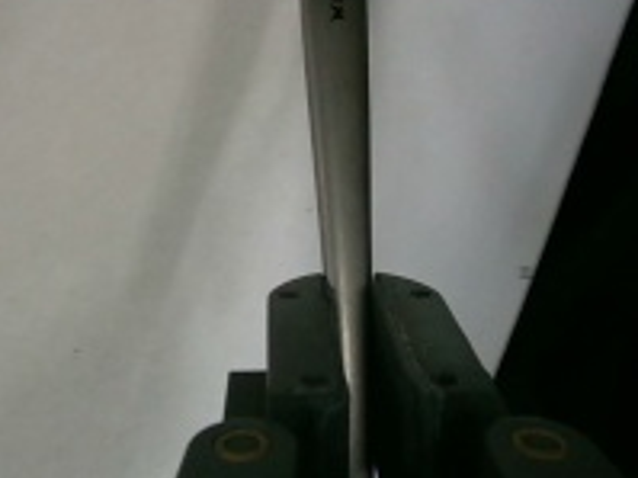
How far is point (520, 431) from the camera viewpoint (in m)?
0.069

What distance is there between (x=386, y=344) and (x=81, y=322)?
90 millimetres

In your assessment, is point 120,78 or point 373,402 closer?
point 373,402

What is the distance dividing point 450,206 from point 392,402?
94mm

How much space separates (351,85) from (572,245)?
0.141 metres

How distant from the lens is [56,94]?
155 millimetres

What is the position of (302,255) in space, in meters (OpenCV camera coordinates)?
(-0.004, 0.004, 0.161)

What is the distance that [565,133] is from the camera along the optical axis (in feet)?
0.579

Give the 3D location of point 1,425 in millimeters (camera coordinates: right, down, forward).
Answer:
(-69, 40, 145)

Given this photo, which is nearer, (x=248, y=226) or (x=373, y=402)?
(x=373, y=402)

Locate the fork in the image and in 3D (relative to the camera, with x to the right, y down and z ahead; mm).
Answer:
[338,142], at (2, -13, 95)

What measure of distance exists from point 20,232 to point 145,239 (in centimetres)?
2.7

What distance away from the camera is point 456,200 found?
0.169 m

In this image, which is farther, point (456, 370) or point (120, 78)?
point (120, 78)

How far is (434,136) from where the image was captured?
17.0cm

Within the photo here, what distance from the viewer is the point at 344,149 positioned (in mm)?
95

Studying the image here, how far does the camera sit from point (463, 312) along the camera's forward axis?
0.547ft

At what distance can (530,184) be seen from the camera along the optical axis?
17.3 centimetres
